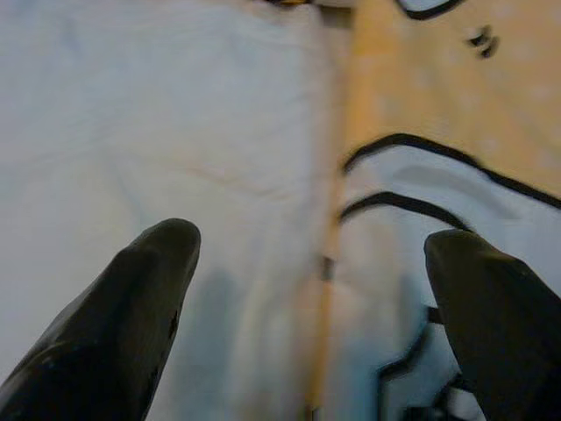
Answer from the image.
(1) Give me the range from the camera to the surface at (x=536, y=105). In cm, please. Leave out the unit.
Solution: 18.6
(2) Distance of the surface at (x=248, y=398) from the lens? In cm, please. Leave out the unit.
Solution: 14.2
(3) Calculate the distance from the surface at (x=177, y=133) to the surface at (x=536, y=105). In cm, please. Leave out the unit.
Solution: 18.9
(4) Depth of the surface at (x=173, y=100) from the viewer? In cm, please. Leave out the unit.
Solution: 20.0
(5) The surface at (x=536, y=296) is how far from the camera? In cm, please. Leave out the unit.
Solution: 6.5
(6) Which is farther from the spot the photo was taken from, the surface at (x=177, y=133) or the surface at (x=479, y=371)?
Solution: surface at (x=177, y=133)
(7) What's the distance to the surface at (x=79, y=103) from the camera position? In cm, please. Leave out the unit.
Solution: 19.4
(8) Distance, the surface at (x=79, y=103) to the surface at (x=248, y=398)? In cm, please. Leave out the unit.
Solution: 17.3
